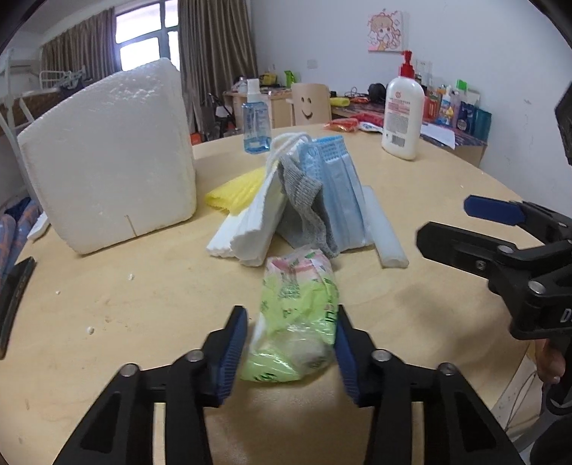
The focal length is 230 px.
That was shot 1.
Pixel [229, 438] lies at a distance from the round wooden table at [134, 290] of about 132 mm.
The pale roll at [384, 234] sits 180 mm from the camera.
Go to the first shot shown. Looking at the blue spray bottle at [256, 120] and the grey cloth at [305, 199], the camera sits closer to the grey cloth.
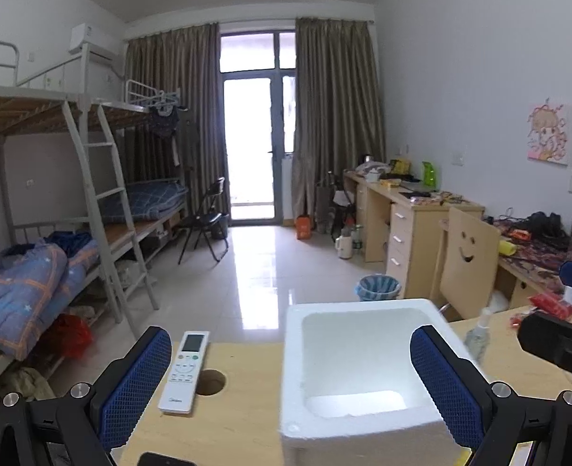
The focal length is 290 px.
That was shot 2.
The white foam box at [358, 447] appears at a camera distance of 160 mm.
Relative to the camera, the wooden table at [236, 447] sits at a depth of 286 mm.
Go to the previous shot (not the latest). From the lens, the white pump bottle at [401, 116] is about 320 mm away.
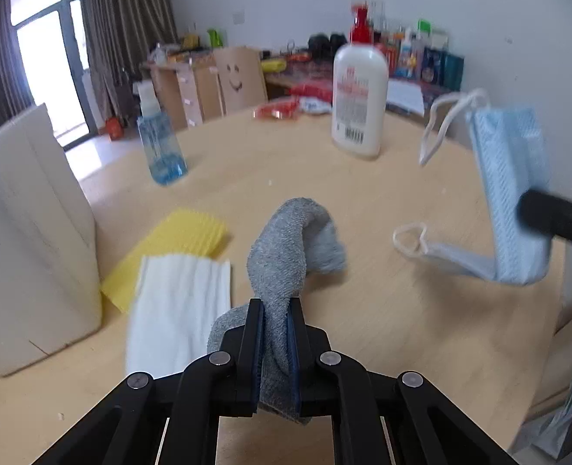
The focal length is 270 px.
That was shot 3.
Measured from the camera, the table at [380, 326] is 170 mm away.
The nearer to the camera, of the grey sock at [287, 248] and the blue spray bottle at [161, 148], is the grey sock.
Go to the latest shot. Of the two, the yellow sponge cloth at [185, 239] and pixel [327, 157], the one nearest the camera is the yellow sponge cloth at [185, 239].
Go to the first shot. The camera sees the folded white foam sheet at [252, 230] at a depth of 133 mm.
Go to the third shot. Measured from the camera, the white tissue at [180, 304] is 166 mm away.
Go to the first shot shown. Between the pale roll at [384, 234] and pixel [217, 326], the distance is 145 mm.
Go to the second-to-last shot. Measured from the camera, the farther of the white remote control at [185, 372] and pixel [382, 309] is the white remote control at [185, 372].
